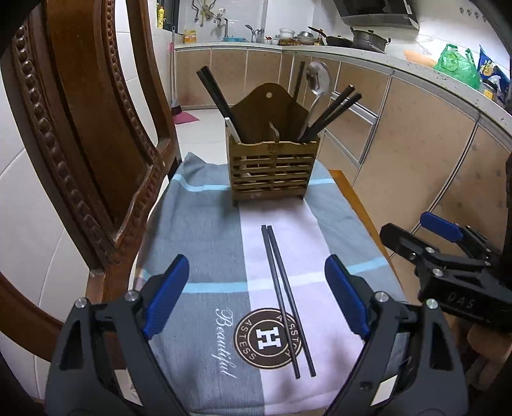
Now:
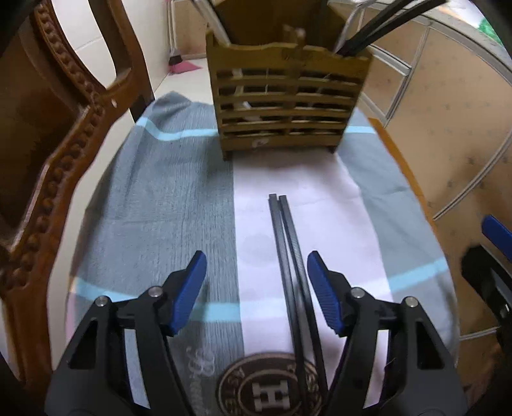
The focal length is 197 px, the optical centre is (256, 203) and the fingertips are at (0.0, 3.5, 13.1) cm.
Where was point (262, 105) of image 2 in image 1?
[257, 174]
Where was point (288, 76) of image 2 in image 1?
[271, 158]
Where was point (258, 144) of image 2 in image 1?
[254, 196]
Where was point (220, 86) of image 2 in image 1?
[234, 164]
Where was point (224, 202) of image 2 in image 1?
[235, 230]
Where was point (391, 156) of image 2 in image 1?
[344, 197]
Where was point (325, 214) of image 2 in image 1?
[295, 235]
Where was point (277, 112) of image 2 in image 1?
[265, 177]
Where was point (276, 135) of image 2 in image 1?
[265, 191]
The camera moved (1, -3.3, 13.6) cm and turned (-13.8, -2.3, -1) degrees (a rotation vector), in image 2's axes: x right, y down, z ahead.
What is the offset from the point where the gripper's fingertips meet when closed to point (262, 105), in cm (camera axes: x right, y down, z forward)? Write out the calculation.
In image 1: (257, 174)
Lens distortion: too large to triangulate
Estimated depth: about 16.6 cm
Right of the camera: about 0.6 cm
Down from the camera: about -9.1 cm
Offset = (right, down, depth) - fingertips = (0.6, -9.1, 16.6) - (0.0, 3.5, 13.1) = (0.6, -12.6, 3.5) cm
Between the fingers? no
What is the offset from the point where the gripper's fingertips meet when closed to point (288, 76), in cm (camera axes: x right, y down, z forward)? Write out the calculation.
In image 1: (271, 158)
Lens distortion: too large to triangulate
Estimated depth: about 13.7 cm
Right of the camera: about 2.7 cm
Down from the camera: about -10.5 cm
Offset = (right, down, depth) - fingertips = (2.7, -10.5, 13.7) - (0.0, 3.5, 13.1) = (2.7, -14.0, 0.6) cm
Between the fingers? no
